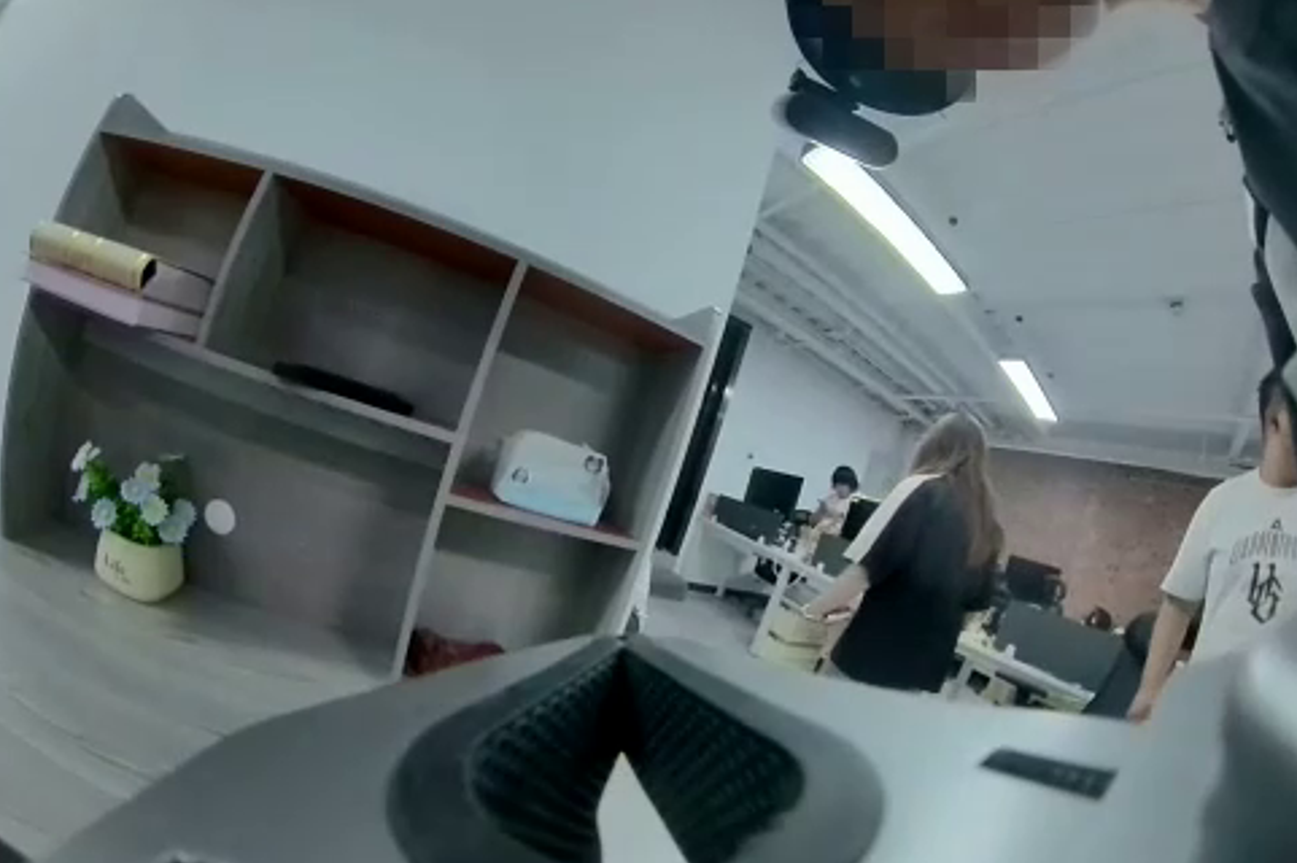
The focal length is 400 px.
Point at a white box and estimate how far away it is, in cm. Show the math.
Location: (548, 473)
Edge pixels: (498, 461), (607, 493)
Size in the image = √((607 - 498)² + (493 - 461)²) = 114 px
True size ≈ 14.0 cm
Depth = focal length · true size / size in the image = 400 · 14.0 / 114 = 49.1 cm
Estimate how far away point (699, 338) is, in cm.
50.1
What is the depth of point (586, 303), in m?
0.487
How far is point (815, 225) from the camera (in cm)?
222.3
